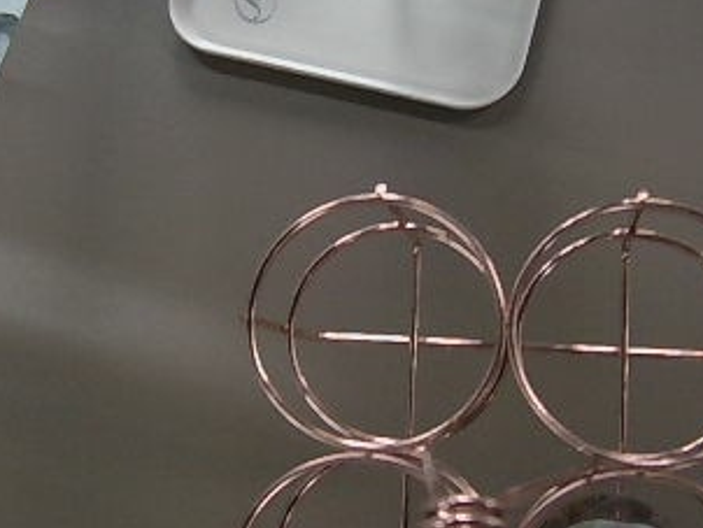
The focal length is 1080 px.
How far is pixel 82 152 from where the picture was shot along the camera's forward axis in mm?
666

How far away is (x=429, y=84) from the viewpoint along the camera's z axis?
648 millimetres

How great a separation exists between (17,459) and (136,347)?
9.1 centimetres

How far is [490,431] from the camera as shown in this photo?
1.959 feet

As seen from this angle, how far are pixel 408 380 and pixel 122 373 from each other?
0.544 feet

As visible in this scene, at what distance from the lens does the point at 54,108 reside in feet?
2.216

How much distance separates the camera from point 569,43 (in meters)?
0.646

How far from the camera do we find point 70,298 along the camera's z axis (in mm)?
643

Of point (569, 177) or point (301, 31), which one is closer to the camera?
point (569, 177)

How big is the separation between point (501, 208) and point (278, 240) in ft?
0.434

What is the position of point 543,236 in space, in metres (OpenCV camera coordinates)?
(0.110, -0.016, 0.620)

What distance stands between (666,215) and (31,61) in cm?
40.1

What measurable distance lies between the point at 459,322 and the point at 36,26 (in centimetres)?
33.0

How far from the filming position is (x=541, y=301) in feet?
2.004

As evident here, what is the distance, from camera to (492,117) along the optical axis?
0.640 meters

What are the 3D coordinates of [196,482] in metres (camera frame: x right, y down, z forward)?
(-0.086, 0.122, 0.609)

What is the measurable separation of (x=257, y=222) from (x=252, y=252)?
0.061ft

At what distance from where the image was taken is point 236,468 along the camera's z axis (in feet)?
1.996

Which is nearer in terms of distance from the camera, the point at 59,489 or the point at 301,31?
the point at 59,489

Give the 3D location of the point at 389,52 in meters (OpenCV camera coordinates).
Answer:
(0.023, -0.129, 0.656)

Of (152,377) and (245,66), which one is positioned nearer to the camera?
(152,377)
